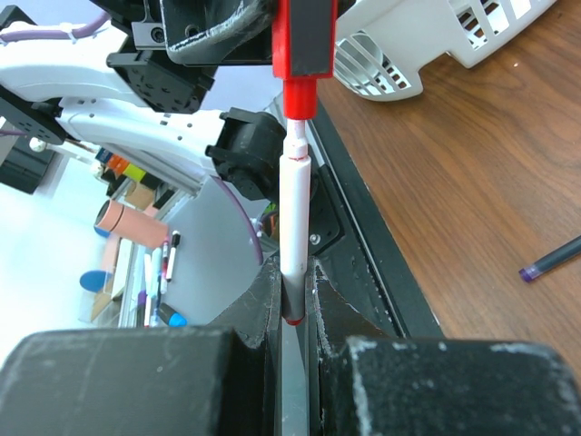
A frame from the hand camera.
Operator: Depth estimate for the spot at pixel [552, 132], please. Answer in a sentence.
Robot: I'd say 301 millimetres.
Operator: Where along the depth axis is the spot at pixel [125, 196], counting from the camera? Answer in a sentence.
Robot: It's about 1358 millimetres away.
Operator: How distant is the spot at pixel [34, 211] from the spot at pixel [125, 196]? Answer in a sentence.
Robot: They're about 1489 millimetres apart.
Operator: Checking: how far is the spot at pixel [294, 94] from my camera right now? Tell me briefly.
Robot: 89 millimetres or so.
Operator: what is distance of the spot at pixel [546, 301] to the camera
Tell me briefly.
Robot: Around 254 millimetres.
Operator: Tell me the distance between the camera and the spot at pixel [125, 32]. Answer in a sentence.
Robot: It's 246 millimetres away.
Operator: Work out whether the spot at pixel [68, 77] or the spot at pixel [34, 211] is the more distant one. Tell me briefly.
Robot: The spot at pixel [34, 211], by depth.
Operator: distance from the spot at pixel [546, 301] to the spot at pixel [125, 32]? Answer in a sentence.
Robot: My estimate is 354 millimetres.
